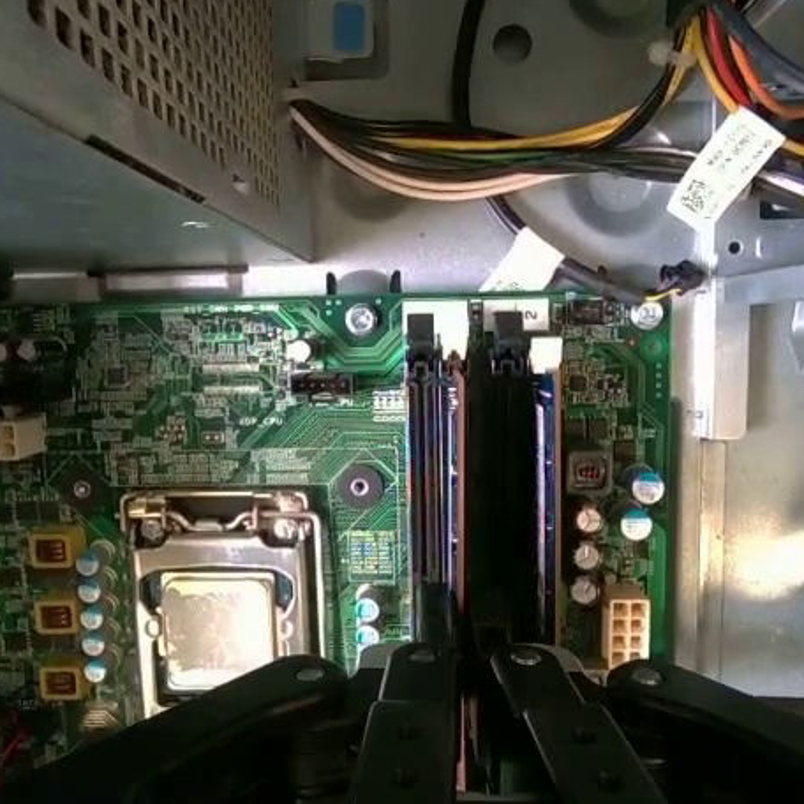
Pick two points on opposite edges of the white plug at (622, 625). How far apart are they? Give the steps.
True span: about 1.2 cm
Edges: (602, 625), (649, 625)
Span in the image = 649 - 602 = 47 px
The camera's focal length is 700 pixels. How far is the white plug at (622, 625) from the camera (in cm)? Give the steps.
Depth = focal length * true span / span in the image = 700 * 1.2 / 47 = 17.9 cm
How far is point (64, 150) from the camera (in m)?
0.065
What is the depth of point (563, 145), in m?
0.175
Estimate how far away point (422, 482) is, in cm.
16.1
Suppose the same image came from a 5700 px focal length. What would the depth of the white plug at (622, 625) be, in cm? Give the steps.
Depth = focal length * true span / span in the image = 5700 * 1.2 / 47 = 145.5 cm
